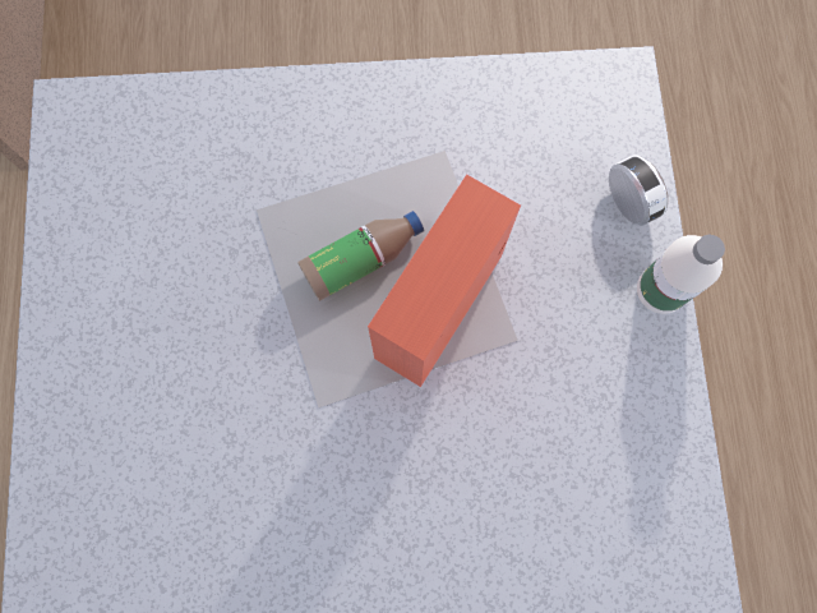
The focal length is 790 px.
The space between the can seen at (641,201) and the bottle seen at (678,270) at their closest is 4.7 centimeters.
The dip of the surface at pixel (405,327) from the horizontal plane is 0 degrees.
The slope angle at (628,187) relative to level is 89 degrees.
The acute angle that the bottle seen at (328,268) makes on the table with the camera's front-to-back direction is 59 degrees.
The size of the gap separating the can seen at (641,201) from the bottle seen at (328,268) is 24.8 centimeters.
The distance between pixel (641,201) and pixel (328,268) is 38.9 centimeters.
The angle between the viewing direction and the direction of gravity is 14 degrees.
